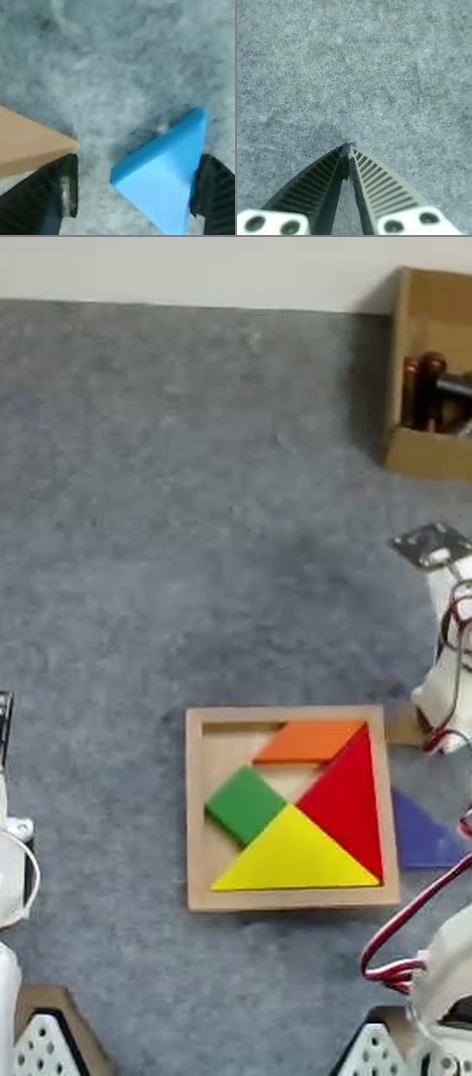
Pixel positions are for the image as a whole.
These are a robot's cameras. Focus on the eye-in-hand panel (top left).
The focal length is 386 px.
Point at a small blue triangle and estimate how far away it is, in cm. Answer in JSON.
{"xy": [162, 166], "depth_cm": 10.9}
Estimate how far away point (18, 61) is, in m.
0.107
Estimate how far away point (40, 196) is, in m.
0.102
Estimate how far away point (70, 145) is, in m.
0.116
